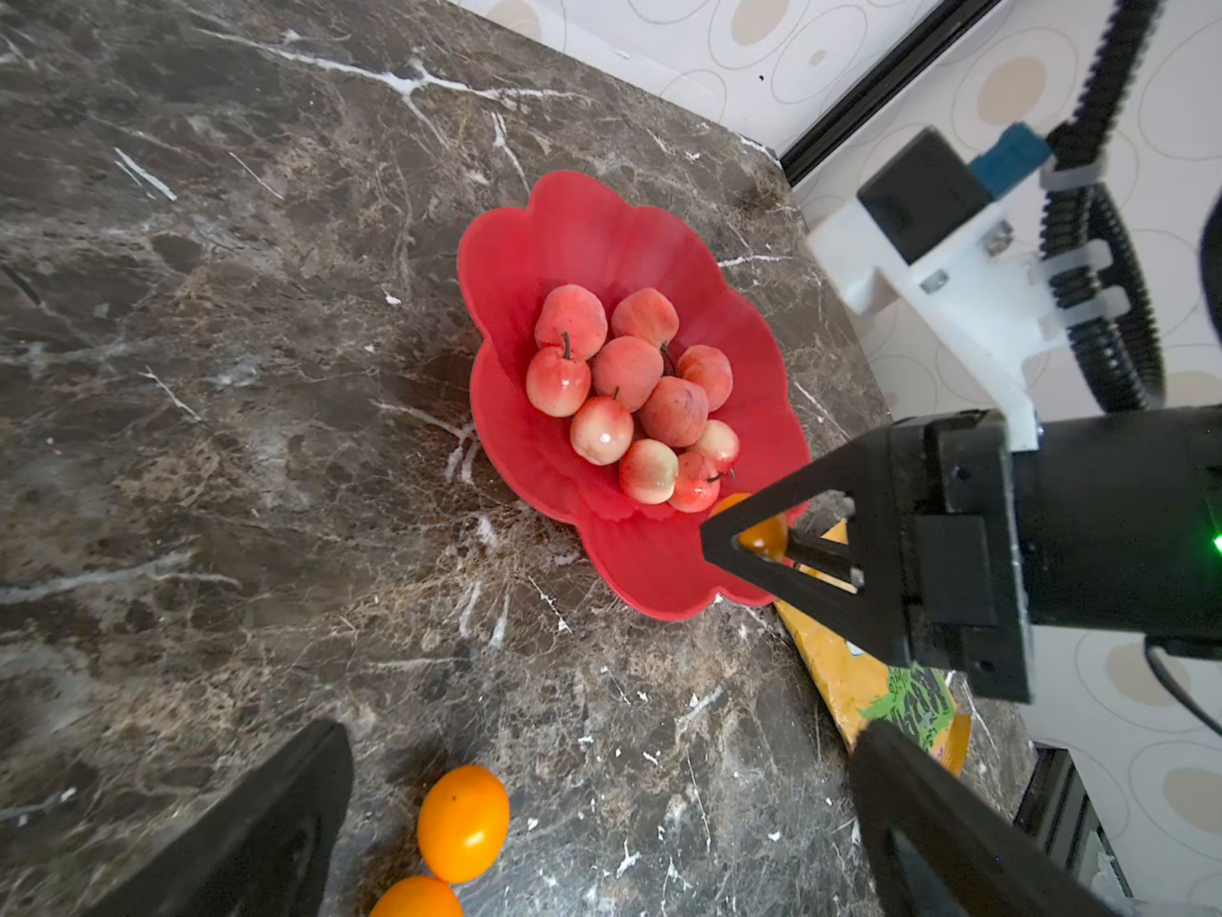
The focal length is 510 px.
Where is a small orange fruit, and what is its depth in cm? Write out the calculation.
Position in the image: (466, 804)
Opposite edges: (420, 810), (504, 838)
Apparent size = √((504 − 420)² + (838 − 810)²) = 89 px
Real size ≈ 3.2 cm
Depth = focal length × real size ÷ apparent size = 510 × 3.2 ÷ 89 = 18.3 cm
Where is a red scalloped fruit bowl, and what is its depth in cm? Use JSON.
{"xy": [588, 240], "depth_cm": 32.4}
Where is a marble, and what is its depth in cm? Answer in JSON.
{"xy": [206, 536], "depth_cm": 18.8}
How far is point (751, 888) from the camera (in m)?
0.273
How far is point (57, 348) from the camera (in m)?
0.181
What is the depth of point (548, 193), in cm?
28.7
